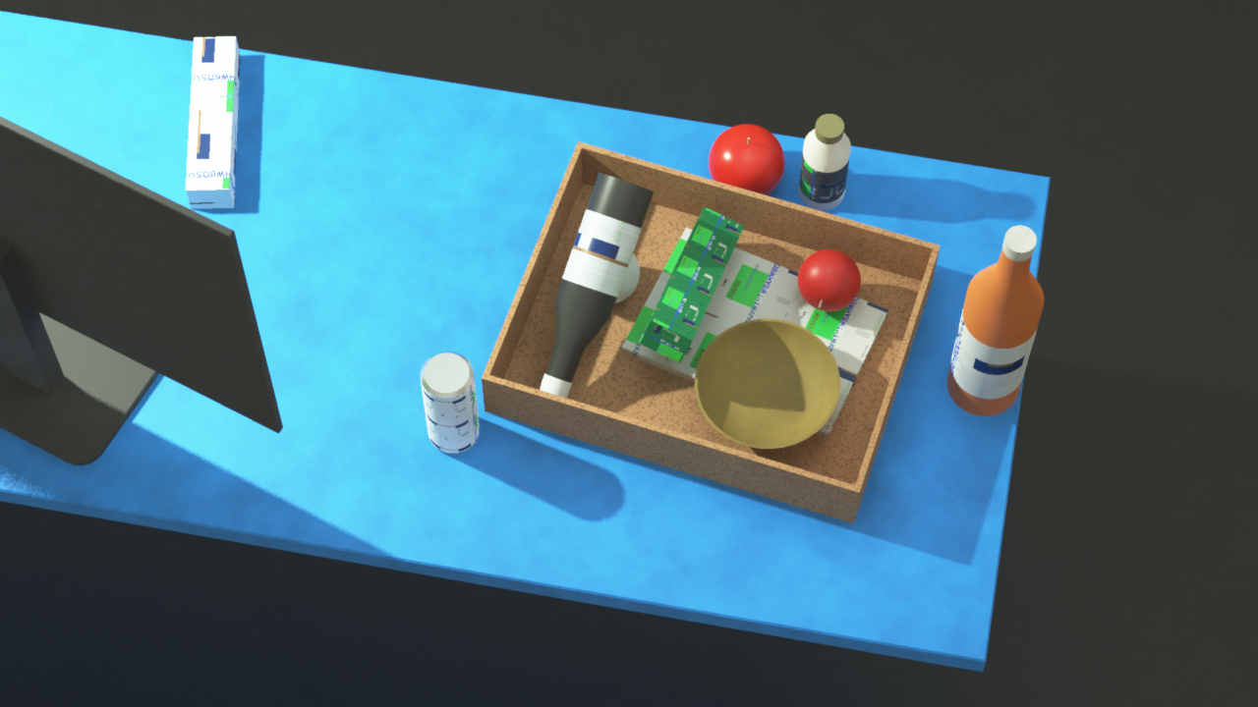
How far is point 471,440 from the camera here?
2781mm

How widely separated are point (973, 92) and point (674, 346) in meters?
1.16

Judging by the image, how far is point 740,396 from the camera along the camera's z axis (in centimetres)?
280.7

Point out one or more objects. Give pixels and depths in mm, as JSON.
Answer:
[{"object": "bowl", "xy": [767, 383], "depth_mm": 2812}]

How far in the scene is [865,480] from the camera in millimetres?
2734

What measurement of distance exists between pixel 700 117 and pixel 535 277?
37.80 inches

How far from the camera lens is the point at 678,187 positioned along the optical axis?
113.57 inches

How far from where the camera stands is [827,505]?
2.74 meters

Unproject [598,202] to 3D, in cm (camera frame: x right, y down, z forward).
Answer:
(-3.2, -15.4, 276.8)

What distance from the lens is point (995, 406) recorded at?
2.80m

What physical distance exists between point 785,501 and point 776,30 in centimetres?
121.0

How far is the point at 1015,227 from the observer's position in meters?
2.57

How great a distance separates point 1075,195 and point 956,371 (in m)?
0.98

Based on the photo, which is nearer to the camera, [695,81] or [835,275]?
[835,275]

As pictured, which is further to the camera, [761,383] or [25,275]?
[761,383]

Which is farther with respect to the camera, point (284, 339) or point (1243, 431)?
point (1243, 431)

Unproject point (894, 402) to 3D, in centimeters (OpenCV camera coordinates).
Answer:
(27.7, 5.1, 282.4)

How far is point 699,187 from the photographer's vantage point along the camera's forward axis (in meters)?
2.87
